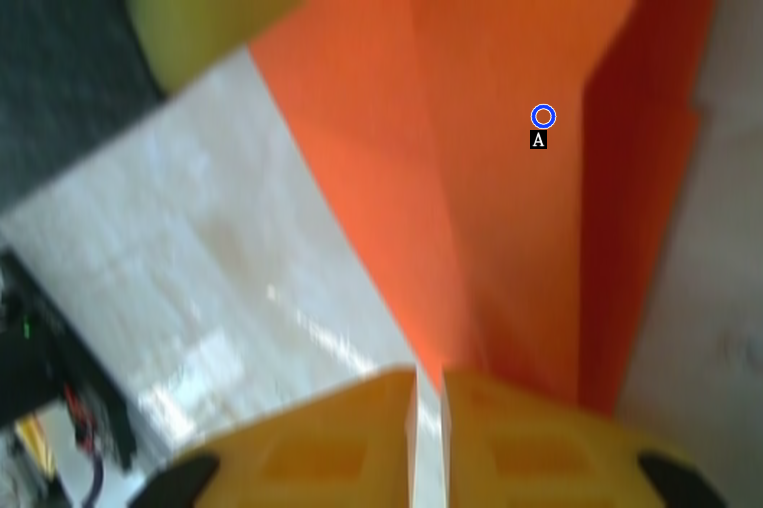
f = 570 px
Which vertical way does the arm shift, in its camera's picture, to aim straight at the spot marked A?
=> up
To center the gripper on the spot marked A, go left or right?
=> right
